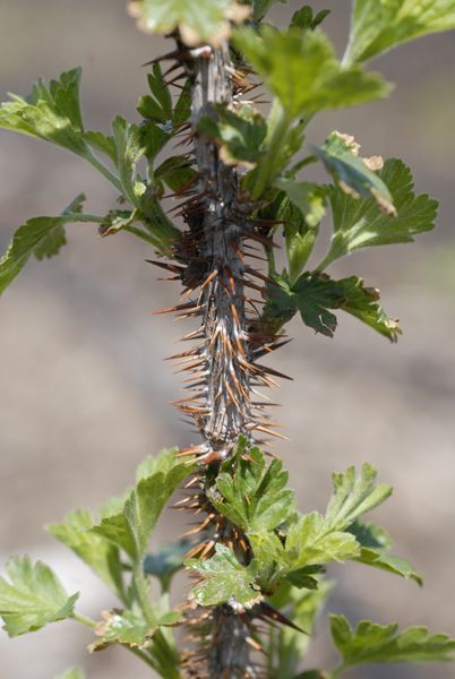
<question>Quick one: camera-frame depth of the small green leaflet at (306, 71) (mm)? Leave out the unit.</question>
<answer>199</answer>
